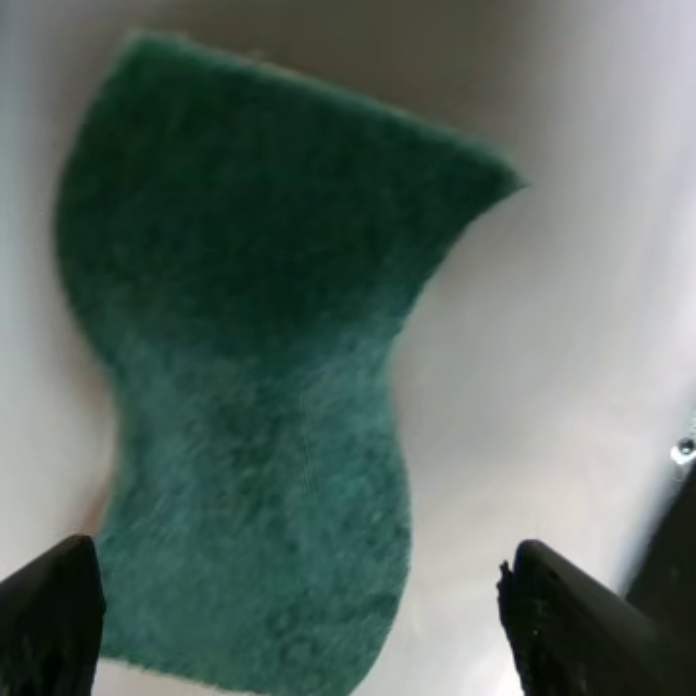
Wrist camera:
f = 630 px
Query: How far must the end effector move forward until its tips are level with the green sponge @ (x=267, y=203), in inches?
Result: 1.0
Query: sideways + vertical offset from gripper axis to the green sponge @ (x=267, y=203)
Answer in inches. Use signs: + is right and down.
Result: -0.2, -2.0
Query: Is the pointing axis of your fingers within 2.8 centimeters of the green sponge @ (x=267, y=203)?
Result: no
